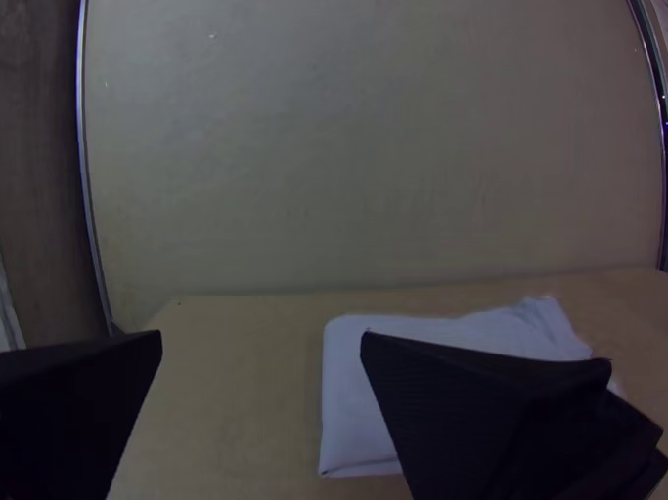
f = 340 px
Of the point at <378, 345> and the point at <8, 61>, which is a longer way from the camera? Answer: the point at <8, 61>
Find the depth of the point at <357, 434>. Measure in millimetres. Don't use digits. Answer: two hundred thirty-eight millimetres
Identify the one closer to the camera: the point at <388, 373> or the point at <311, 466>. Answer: the point at <388, 373>
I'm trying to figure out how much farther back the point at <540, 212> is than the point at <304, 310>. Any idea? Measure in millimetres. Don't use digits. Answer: one hundred one millimetres
